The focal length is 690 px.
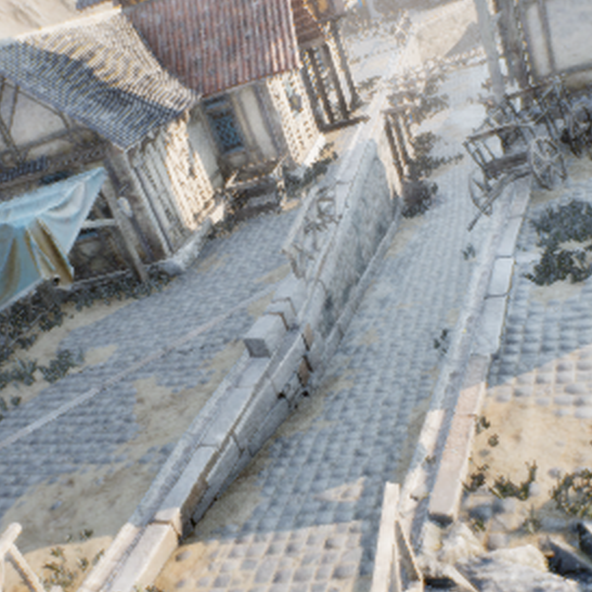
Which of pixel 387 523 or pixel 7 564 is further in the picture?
pixel 7 564

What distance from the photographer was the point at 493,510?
7412 millimetres

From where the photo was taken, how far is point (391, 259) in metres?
20.2

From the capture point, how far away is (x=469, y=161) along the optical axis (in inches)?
1114

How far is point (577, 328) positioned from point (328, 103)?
18246 millimetres

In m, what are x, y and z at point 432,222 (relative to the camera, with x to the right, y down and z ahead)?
(4.65, -2.51, 23.41)

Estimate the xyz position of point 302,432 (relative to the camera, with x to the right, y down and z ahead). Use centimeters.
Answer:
(11, 216, 1105)

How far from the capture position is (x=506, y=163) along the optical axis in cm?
1498

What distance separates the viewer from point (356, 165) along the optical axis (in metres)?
20.5

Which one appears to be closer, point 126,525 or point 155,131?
point 126,525

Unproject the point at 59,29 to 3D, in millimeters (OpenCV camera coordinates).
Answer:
(-6322, -7167, 18560)

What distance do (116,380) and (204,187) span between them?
8.60 m

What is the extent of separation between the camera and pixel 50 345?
52.8 feet

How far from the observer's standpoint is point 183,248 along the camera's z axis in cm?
1803

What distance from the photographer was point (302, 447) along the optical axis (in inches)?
415

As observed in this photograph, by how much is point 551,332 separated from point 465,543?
415 centimetres

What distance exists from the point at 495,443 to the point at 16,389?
10.4 meters

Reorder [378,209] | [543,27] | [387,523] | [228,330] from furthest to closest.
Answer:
1. [378,209]
2. [543,27]
3. [228,330]
4. [387,523]

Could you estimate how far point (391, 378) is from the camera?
12.0 meters

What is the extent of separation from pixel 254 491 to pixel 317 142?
16.4m

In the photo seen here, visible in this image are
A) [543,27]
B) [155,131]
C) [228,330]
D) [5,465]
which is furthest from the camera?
[155,131]

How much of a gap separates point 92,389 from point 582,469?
9.08m

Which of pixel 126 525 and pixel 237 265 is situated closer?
pixel 126 525
